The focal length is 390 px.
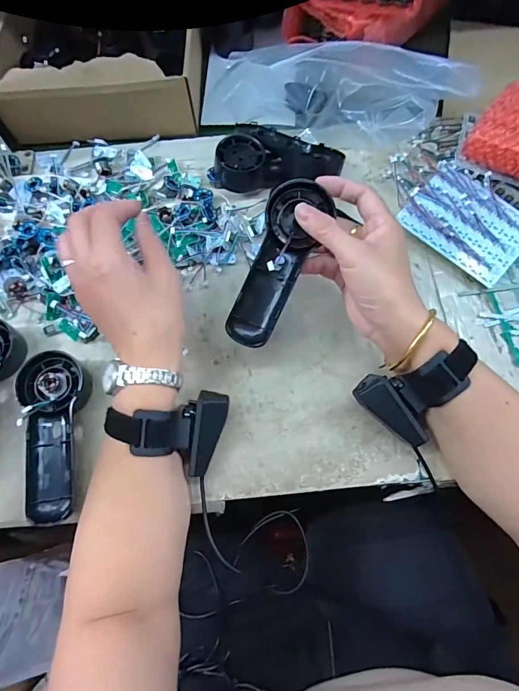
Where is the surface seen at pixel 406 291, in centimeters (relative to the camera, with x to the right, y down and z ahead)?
(11.9, -4.4, 31.5)

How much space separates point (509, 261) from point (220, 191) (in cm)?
33.4

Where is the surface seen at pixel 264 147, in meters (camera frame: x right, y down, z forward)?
(0.006, -0.229, 0.450)

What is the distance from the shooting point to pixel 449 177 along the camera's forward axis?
1.481 feet

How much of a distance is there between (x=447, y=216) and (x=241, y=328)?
0.27 meters

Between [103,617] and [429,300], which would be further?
[429,300]

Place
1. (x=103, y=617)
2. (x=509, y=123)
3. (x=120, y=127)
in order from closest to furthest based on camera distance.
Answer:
(x=103, y=617), (x=509, y=123), (x=120, y=127)

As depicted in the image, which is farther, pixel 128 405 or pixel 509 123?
pixel 509 123

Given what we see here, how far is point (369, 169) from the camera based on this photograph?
1.596ft

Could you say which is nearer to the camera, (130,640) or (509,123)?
(130,640)

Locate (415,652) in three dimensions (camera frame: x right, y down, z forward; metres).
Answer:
(0.144, 0.283, 0.360)

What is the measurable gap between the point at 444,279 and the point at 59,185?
1.507 ft

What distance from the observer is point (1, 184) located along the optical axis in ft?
1.56

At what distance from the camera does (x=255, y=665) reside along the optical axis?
366mm

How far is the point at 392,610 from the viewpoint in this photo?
15.99 inches

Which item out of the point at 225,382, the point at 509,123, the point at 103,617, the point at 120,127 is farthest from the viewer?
the point at 120,127

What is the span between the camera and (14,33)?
504 millimetres

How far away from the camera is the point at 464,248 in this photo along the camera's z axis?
0.42 metres

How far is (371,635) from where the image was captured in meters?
0.38

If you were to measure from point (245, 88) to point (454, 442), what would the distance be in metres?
0.44

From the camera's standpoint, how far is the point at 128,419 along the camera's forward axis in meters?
0.30

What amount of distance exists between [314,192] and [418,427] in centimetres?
22.3

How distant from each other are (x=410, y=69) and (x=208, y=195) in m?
0.25
